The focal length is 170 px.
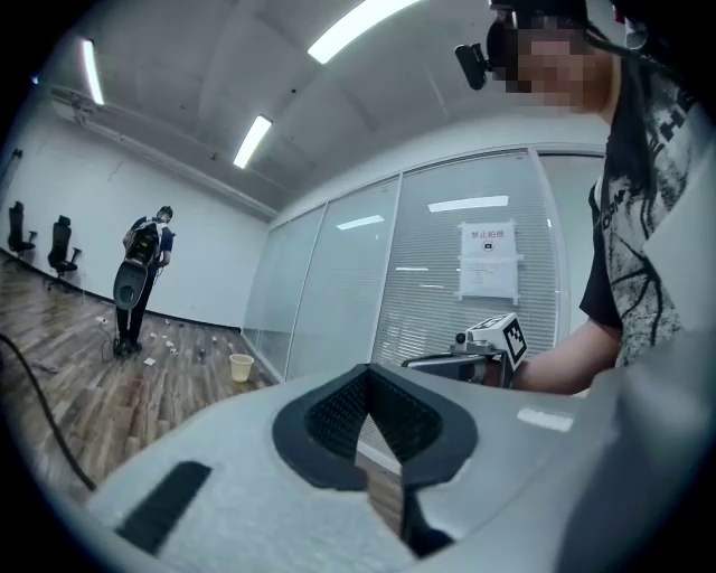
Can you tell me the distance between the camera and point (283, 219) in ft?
9.729

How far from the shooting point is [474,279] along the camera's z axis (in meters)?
0.865

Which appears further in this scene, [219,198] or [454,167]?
[219,198]

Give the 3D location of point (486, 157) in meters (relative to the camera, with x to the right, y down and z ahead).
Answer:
(0.898, -0.933, 0.921)

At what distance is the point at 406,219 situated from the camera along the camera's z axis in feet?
4.096

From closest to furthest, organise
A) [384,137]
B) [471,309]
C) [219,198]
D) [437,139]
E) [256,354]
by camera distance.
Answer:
1. [471,309]
2. [437,139]
3. [384,137]
4. [256,354]
5. [219,198]

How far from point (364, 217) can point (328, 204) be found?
785 mm

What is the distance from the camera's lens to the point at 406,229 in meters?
1.229

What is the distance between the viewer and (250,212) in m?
3.180

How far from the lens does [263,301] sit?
8.636 ft

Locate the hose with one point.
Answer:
(46, 413)

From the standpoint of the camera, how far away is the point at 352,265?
148.3cm

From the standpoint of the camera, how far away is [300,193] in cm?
284.6

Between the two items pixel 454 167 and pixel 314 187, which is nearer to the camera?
pixel 454 167

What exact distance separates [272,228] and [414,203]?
318.1 centimetres

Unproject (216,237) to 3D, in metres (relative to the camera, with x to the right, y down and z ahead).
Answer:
(-2.959, -0.914, 2.721)

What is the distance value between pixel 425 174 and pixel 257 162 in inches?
139.81

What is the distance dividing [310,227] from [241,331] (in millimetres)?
2796
